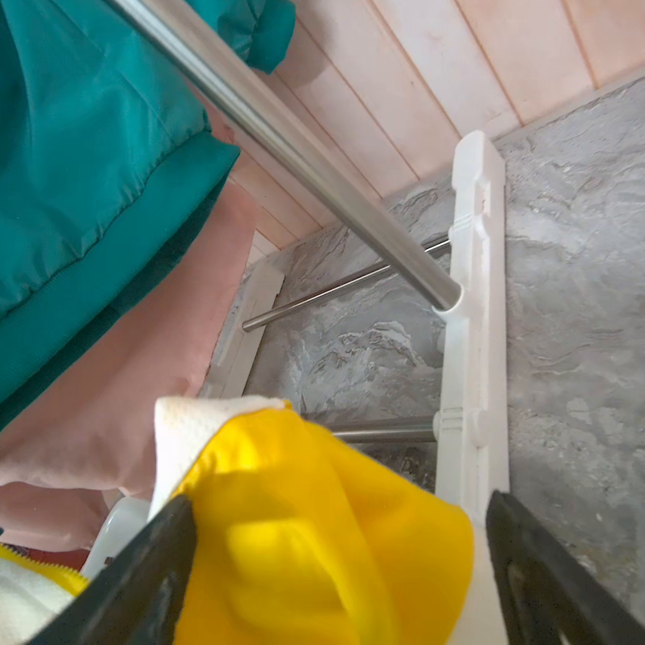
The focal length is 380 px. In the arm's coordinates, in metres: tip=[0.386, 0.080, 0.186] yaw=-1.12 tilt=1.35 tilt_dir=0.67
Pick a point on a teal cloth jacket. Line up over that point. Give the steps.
Teal cloth jacket: pixel (28, 166)
Where the gripper would land: (597, 617)
Gap right in the image ≈ -0.186 m
Gap up in the image ≈ 0.227 m
Image right, in the arm's axes = (cos(yaw), sin(yaw)) = (cos(-1.12), sin(-1.12)) = (0.436, -0.900)
Image up, in the arm's axes = (-sin(yaw), cos(yaw)) = (0.900, 0.436)
Move = gap right × image right + gap up × image up = -0.186 × (0.436, -0.900) + 0.227 × (0.900, 0.436) = (0.123, 0.266) m
Goal = tip + move = (0.386, 0.080) + (0.123, 0.266) = (0.509, 0.346) m
Distance to move = √(0.123² + 0.266²) = 0.293 m
Lined up already (within 0.02 m)? 0.293 ≥ 0.02, so no
